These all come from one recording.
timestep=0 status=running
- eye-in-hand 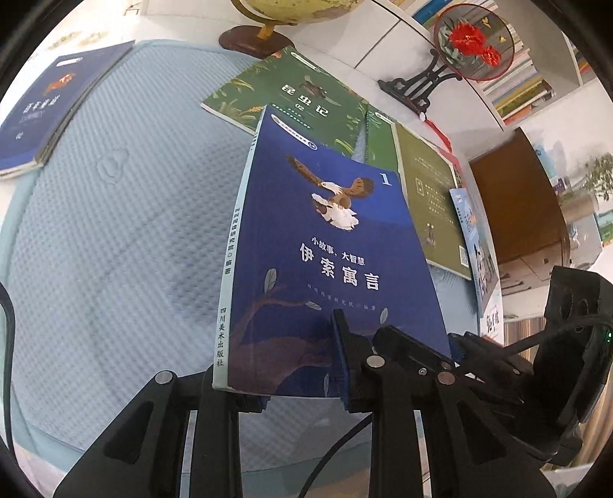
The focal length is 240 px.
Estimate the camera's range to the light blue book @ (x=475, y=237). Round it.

13 in.

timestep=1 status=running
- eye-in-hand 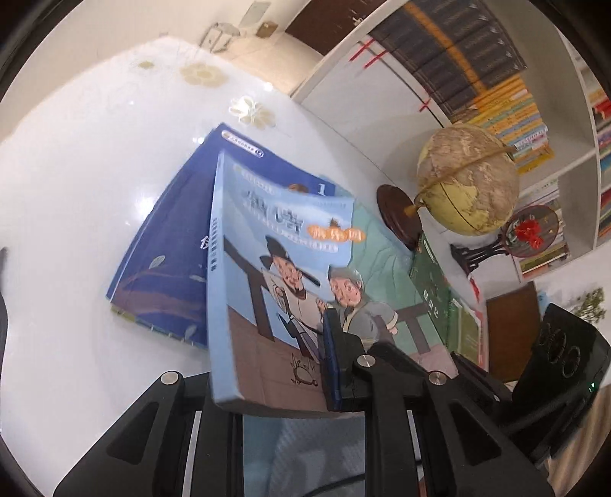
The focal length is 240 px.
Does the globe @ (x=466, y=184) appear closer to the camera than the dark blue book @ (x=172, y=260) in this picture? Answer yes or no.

No.

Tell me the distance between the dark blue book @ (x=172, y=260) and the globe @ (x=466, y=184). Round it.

13 in.

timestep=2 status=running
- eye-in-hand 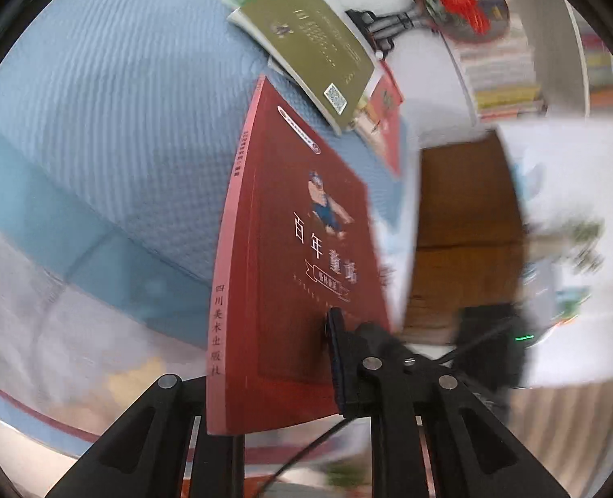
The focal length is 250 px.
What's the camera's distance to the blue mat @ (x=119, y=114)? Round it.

4 in.

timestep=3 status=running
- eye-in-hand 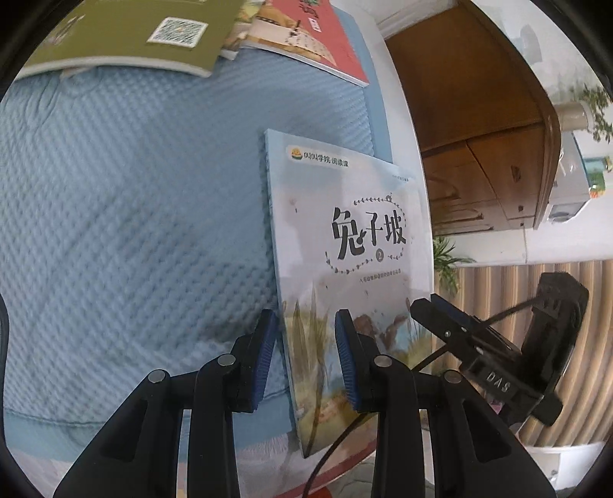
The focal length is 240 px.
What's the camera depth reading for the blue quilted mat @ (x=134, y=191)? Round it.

4 in.

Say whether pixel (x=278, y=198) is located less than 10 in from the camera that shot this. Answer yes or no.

Yes.

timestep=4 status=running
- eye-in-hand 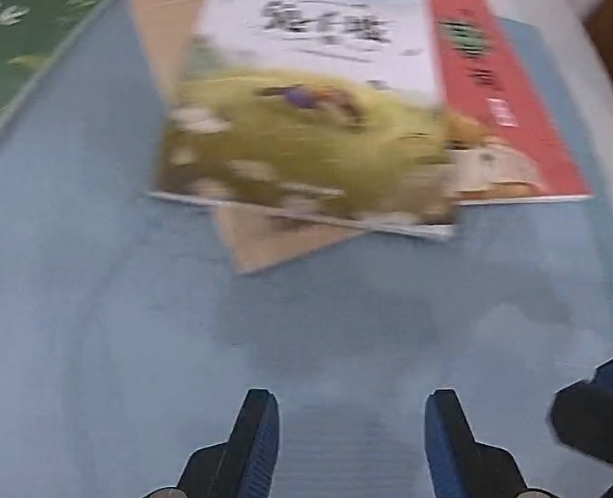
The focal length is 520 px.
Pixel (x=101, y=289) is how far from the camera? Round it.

9 in.

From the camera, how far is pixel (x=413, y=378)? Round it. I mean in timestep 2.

3 in.

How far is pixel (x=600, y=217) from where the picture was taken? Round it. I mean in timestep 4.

14 in.

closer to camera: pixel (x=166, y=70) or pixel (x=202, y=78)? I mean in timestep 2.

Pixel (x=166, y=70).

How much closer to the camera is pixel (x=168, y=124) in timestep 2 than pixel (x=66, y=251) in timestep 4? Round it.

4 in.

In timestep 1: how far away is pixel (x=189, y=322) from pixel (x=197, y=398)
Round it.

4 in.

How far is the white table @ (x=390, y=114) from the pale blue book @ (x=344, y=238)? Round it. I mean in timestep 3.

8 in.

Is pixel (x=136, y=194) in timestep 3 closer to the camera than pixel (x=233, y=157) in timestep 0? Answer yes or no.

Yes.

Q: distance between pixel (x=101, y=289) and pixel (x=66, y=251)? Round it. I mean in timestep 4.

1 in.

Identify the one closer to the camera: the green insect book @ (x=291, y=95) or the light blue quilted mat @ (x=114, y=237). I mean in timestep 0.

The light blue quilted mat.

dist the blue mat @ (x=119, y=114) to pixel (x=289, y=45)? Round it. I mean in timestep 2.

7 in.

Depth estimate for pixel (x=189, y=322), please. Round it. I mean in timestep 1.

6 in.

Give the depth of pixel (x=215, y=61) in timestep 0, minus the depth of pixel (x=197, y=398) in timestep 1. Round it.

5 in.

